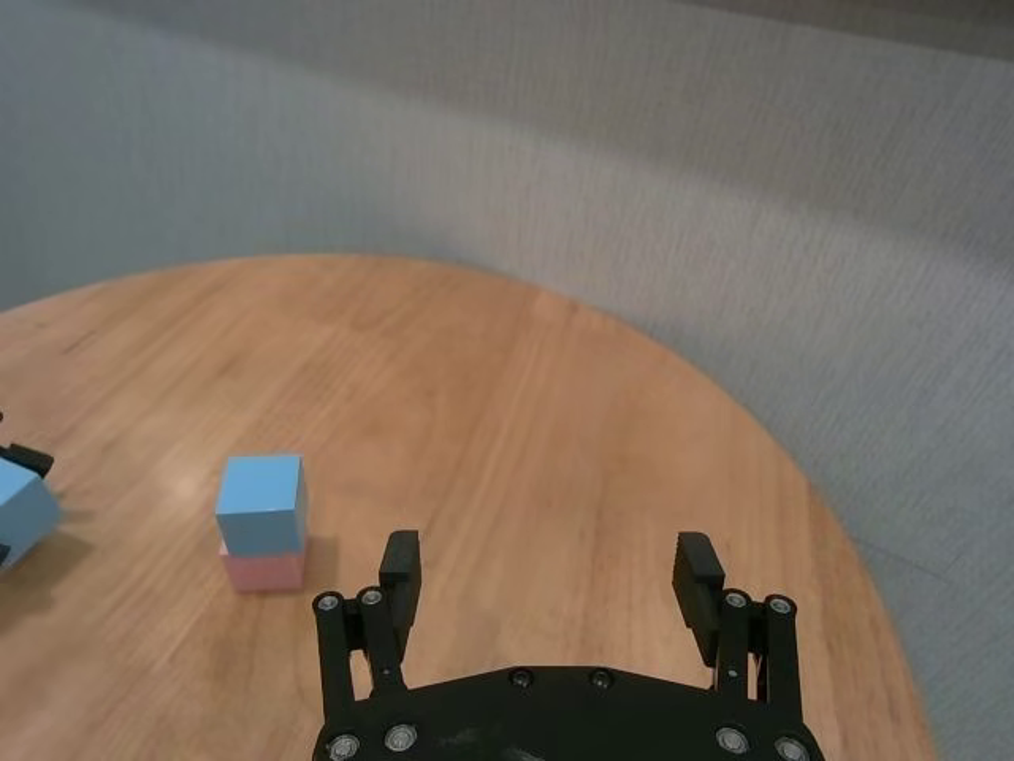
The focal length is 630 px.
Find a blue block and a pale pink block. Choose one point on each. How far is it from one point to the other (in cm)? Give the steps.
Blue block: at (262, 495), depth ~ 24.9 cm
Pale pink block: at (270, 571), depth ~ 27.1 cm
Offset across the image ~ 3.8 cm
Depth offset = 27.1 - 24.9 = 2.2 cm
Straight-line distance = sqrt(offset across the image**2 + depth offset**2) = sqrt(3.8**2 + 2.2**2) = 4.4 cm
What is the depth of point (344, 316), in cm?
45.1
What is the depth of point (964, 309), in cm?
35.4
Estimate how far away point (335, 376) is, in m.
0.40
